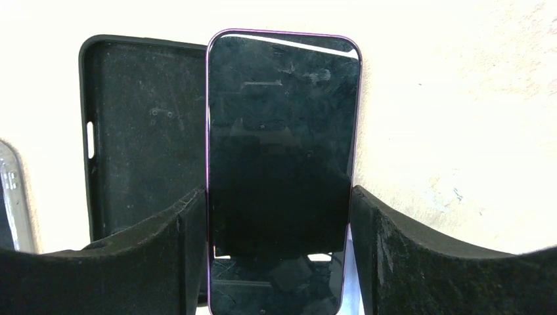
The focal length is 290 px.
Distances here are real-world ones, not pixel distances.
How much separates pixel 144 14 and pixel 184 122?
0.183 ft

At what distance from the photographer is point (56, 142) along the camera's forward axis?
159 millimetres

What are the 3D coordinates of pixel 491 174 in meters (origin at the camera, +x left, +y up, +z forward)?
(-0.117, -0.007, 0.159)

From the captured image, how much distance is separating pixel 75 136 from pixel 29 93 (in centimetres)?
3.1

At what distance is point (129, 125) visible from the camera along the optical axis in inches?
5.97

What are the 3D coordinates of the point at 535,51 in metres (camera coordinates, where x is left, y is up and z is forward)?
(-0.127, 0.056, 0.142)

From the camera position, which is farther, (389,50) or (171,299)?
(389,50)

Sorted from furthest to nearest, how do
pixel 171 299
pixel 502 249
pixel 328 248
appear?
pixel 502 249 > pixel 328 248 > pixel 171 299

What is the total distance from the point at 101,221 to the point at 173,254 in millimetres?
103

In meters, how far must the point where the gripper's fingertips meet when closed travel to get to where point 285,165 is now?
0.02

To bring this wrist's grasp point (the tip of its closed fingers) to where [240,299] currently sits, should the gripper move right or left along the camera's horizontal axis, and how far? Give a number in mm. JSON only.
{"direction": "left", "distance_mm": 21}

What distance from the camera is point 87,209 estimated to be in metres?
0.17

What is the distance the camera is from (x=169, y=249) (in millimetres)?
90

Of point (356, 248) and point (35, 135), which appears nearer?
point (356, 248)

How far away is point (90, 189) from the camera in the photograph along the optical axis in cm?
15.8

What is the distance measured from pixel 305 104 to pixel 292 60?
2.0cm

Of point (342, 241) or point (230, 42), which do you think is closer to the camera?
point (230, 42)

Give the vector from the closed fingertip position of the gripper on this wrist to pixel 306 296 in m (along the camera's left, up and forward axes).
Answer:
(-0.014, -0.056, 0.001)

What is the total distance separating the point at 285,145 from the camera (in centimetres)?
13.7

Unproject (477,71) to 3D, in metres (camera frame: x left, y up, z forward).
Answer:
(-0.099, 0.047, 0.145)

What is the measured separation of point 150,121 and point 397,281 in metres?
0.14

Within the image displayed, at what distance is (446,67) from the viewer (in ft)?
0.47

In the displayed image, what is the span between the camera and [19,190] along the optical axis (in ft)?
0.53

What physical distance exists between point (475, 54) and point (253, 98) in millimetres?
114

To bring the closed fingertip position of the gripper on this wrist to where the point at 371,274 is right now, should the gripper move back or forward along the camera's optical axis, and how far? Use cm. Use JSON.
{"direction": "back", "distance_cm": 4.0}

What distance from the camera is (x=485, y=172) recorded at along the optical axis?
159mm

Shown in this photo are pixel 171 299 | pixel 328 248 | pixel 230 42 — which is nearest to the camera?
pixel 171 299
